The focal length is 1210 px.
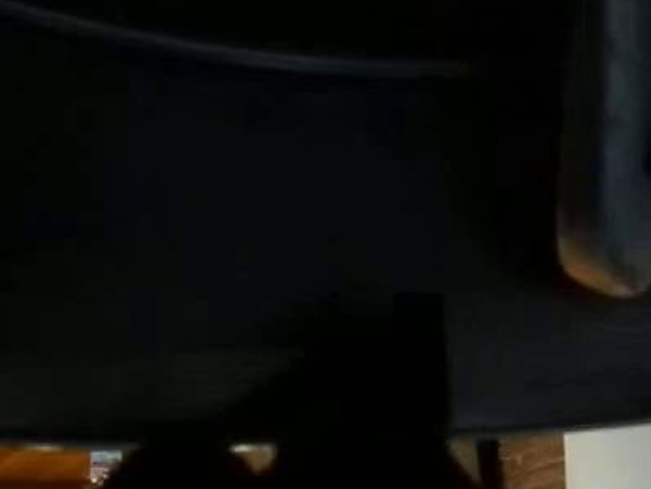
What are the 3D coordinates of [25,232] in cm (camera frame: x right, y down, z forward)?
(-4.1, -0.2, 17.3)

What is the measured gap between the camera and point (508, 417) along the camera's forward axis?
0.181 meters

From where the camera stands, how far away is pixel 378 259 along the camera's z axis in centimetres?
19.0

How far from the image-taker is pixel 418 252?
19.1 cm

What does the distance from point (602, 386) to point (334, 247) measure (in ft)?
0.152

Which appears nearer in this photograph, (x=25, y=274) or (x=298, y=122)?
(x=25, y=274)

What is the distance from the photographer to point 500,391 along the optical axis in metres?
0.183

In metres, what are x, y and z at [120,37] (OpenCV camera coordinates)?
(-0.031, -0.032, 0.187)

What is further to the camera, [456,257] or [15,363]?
[456,257]

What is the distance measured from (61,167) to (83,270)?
1.6 centimetres

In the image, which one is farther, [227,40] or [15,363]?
[227,40]

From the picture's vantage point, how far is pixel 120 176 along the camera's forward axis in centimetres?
18.2

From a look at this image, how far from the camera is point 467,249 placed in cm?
19.1

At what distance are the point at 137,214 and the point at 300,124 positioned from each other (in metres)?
0.031

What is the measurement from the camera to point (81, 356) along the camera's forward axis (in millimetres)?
171

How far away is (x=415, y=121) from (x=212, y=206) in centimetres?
3.7

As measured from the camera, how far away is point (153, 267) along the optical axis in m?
0.180

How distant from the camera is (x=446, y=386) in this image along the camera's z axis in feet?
0.442

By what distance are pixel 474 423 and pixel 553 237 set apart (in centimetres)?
3.3

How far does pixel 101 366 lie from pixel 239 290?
2.4cm

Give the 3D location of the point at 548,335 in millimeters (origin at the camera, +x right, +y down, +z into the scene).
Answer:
(35, 14, 185)
